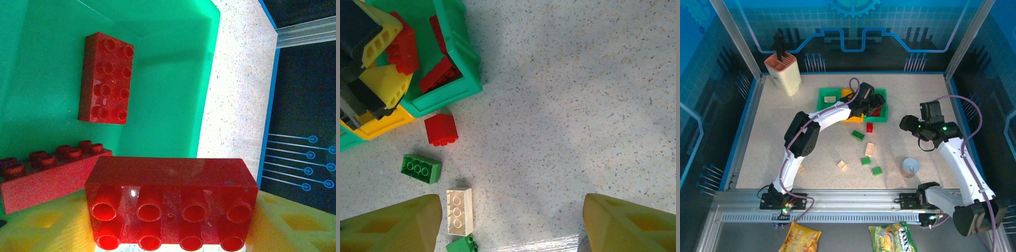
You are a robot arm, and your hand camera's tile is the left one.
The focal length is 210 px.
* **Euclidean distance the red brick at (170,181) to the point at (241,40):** 0.350 m
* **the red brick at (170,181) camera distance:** 0.074 m
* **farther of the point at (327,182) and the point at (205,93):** the point at (327,182)
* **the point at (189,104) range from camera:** 0.140 m
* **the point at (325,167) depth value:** 0.447 m
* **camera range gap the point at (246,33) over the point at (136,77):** 0.193 m
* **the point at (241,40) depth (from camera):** 0.353 m
